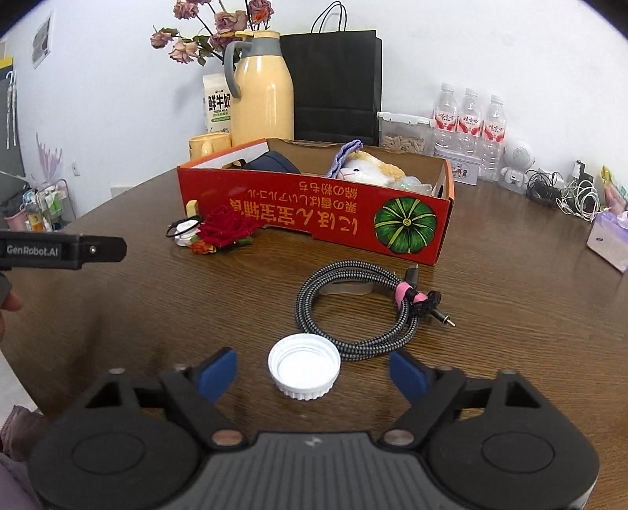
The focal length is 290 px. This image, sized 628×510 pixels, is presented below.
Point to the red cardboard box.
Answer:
[334,219]

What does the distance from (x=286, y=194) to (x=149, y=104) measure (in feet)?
3.261

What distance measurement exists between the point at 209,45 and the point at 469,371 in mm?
865

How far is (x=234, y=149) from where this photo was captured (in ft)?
1.385

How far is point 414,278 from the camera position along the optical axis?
23.0 centimetres

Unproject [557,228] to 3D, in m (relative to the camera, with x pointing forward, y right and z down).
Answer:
(0.404, 0.459, -0.105)

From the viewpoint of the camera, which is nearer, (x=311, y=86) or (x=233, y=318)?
(x=233, y=318)

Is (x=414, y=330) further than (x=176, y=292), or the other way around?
(x=176, y=292)

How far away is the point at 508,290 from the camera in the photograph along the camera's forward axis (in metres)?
0.245

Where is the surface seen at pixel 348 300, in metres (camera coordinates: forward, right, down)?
(0.232, 0.027, 0.014)

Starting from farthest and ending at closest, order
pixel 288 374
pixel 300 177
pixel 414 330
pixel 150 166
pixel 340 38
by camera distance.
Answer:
1. pixel 150 166
2. pixel 340 38
3. pixel 300 177
4. pixel 414 330
5. pixel 288 374

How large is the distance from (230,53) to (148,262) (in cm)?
43.5

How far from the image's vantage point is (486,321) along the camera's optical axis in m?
0.210

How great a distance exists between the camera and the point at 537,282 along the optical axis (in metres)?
0.257

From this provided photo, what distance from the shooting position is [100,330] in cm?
19.5

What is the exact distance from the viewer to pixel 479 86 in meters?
0.510

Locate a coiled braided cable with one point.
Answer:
[355,309]

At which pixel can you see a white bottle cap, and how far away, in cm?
[304, 367], 16.1 cm

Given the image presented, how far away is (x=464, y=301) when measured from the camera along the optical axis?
231 mm

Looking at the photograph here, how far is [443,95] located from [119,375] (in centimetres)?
77.3

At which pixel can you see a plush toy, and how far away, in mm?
(369, 169), 322 mm
